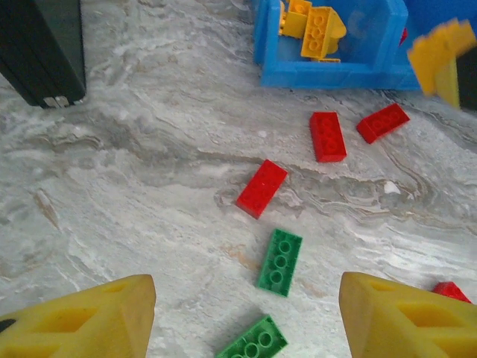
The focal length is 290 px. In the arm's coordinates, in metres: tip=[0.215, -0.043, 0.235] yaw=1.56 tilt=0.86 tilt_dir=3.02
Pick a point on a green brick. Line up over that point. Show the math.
Green brick: pixel (280, 261)
Going straight down, the gripper lands at: (217, 300)
Error right in the image ≈ 0.064 m
Error up in the image ≈ 0.039 m
Image right, in the arm's axes = (cos(yaw), sin(yaw)) = (cos(1.56), sin(1.56)) = (0.011, 1.000)
Image up, in the arm's axes = (-sin(yaw), cos(yaw)) = (-1.000, 0.011)
Move = error right · image right + error up · image up = 0.064 · (0.011, 1.000) + 0.039 · (-1.000, 0.011) = (-0.038, 0.064) m
New position = tip + move = (0.215, -0.043) + (-0.038, 0.064) = (0.177, 0.021) m
Length of the move = √((-0.038)² + 0.064²) = 0.074 m
Lined up already (within 0.02 m)? 0.074 ≥ 0.02, so no
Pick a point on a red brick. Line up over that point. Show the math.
Red brick: pixel (261, 188)
Going straight down, the gripper lands at: (217, 300)
Error right in the image ≈ 0.045 m
Error up in the image ≈ 0.117 m
Image right, in the arm's axes = (cos(yaw), sin(yaw)) = (cos(1.56), sin(1.56)) = (0.011, 1.000)
Image up, in the arm's axes = (-sin(yaw), cos(yaw)) = (-1.000, 0.011)
Move = error right · image right + error up · image up = 0.045 · (0.011, 1.000) + 0.117 · (-1.000, 0.011) = (-0.117, 0.046) m
New position = tip + move = (0.215, -0.043) + (-0.117, 0.046) = (0.098, 0.003) m
Length of the move = √((-0.117)² + 0.046²) = 0.126 m
Lined up already (within 0.02 m)? 0.126 ≥ 0.02, so no
